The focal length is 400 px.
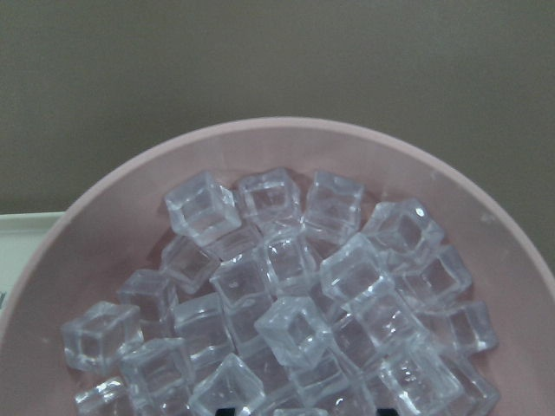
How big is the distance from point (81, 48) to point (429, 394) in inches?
10.29

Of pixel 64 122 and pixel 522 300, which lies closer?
pixel 522 300

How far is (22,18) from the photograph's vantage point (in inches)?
9.57

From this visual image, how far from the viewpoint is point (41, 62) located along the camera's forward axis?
241 mm

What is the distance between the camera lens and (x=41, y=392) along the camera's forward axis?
15.0 centimetres

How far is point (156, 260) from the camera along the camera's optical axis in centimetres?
18.6

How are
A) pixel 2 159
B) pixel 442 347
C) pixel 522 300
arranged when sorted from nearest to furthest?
pixel 522 300 < pixel 442 347 < pixel 2 159

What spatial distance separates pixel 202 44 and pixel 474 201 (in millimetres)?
182

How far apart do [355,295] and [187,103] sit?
0.149 m

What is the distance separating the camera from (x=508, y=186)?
0.239 m

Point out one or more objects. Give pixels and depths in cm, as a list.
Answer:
- ice [295,328]: 16.9 cm

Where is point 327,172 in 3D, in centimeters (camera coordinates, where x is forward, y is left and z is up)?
(17.4, -2.1, 1.7)

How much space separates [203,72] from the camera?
0.242 m

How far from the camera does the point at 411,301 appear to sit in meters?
0.170

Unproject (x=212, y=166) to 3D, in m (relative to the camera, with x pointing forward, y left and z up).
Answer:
(0.161, 0.026, 0.017)

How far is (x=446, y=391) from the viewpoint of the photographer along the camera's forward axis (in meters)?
0.162

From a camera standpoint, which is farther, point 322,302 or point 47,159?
point 47,159

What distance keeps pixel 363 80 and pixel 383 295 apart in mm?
135
